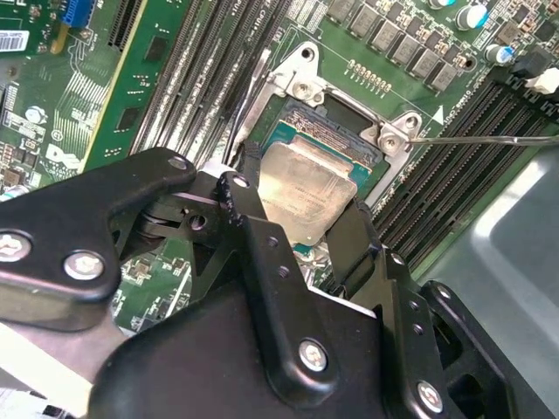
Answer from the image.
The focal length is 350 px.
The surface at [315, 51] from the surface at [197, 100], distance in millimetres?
Looks like 54 mm.

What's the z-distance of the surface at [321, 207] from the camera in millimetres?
Looks like 149 mm.

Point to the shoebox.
I'd need a view that shows the shoebox, and this one doesn't.

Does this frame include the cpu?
yes

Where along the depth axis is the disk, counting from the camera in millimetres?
I can't see the disk here.

